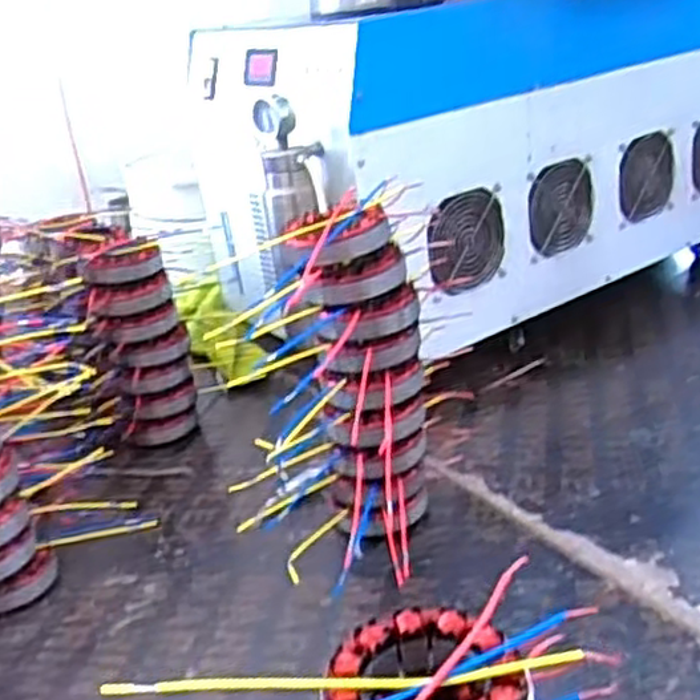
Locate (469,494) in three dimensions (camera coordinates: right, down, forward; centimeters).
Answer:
(11.0, 13.3, 81.8)

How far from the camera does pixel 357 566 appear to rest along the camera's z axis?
76.0 centimetres

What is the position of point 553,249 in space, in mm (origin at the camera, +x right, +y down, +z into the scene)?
(247, -123, 1068)

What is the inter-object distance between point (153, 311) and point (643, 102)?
643 millimetres

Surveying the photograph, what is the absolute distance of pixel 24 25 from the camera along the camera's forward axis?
1759 millimetres

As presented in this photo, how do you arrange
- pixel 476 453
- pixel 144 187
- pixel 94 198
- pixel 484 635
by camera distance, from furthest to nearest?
pixel 94 198, pixel 144 187, pixel 476 453, pixel 484 635

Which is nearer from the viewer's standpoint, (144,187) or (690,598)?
(690,598)

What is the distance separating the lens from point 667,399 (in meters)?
0.95

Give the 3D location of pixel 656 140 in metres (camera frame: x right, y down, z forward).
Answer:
(0.404, -0.276, 1.148)

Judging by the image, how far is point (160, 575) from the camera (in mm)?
779

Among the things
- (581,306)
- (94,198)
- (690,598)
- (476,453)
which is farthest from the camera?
(94,198)

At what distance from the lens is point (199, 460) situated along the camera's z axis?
959 millimetres

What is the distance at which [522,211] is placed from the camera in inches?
40.32

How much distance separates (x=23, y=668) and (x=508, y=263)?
646mm

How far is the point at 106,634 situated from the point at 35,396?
0.21 metres

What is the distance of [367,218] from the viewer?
689 mm

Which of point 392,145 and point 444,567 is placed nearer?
point 444,567

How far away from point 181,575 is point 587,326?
2.023 feet

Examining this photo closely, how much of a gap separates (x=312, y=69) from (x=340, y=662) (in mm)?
671

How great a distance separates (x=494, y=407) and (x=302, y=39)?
1.461ft

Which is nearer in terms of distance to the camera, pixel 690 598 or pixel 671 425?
pixel 690 598

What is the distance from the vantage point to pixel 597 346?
1102 millimetres

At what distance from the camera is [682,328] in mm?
1129
